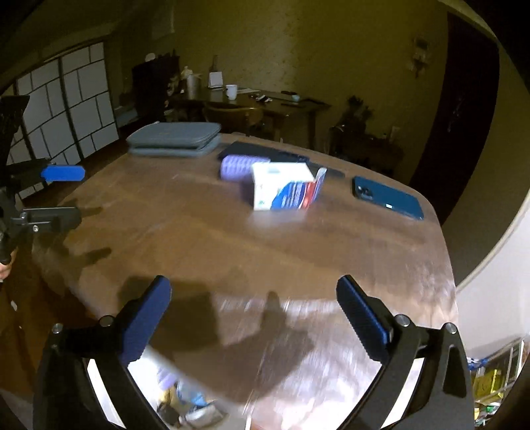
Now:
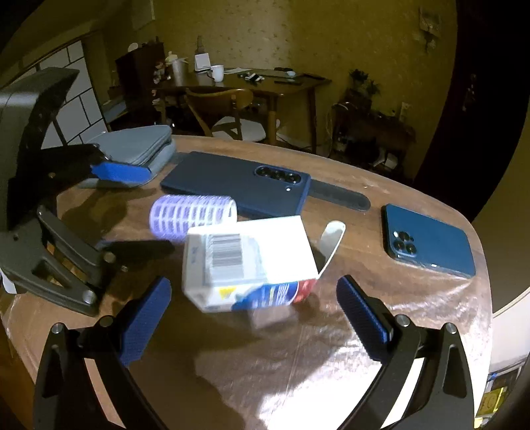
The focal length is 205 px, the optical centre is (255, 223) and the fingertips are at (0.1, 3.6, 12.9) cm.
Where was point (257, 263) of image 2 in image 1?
[287, 174]
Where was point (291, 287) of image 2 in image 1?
[302, 187]
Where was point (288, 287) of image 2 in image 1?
[301, 187]
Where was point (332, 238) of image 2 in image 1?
[320, 174]
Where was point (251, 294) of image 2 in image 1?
[284, 188]
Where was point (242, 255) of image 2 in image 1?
[280, 171]
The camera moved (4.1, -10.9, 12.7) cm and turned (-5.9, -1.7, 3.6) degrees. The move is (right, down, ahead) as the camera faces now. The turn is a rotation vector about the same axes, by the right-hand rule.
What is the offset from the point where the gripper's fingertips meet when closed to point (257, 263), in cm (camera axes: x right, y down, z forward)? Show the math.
Match in image 1: (287, 174)
Lens distortion: small
Corrected for the turn = (287, 174) rotated by (5.9, 1.7, -3.6) degrees = (290, 149)
Shift in y = 149 − 263 = -114 px
Pixels from centre = 149 − 223 = -74 px
Depth = (focal length × move down − pixels from centre × move ahead) ÷ shift = (205 × (-10.9) − (-74) × 12.7) ÷ (-114) = (-2234.5 − (-939.8)) ÷ (-114) = -1294.7 ÷ (-114) = 11.4 cm
Right of the camera = (x − centre x) × depth ÷ focal length = (257 − 255) × 11.4 ÷ 205 = 0.1 cm
Down from the camera = (y − centre y) × depth ÷ focal length = (263 − 223) × 11.4 ÷ 205 = 2.2 cm
Offset = (right, down, depth) − fingertips = (0.1, 2.2, 11.4) − (0.1, 3.6, 12.9) = (0.0, -1.4, -1.5) cm
Between the fingers? maybe
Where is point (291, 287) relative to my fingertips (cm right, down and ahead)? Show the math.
Match in image 1: (302, 187)
Lens distortion: small
Corrected for the turn = (302, 187) rotated by (5.9, 1.7, -3.6) degrees = (307, 161)
Shift in y = 161 − 287 = -126 px
Pixels from centre = 161 − 223 = -62 px
Depth = (focal length × move down − pixels from centre × move ahead) ÷ shift = (205 × (-10.9) − (-62) × 12.7) ÷ (-126) = (-2234.5 − (-787.4)) ÷ (-126) = -1447.1 ÷ (-126) = 11.5 cm
Right of the camera ≈ 2.1 cm
Down from the camera ≈ 3.7 cm
Offset = (right, down, depth) − fingertips = (2.1, 3.7, 11.5) − (0.1, 3.6, 12.9) = (2.0, 0.1, -1.4) cm
Between the fingers? yes
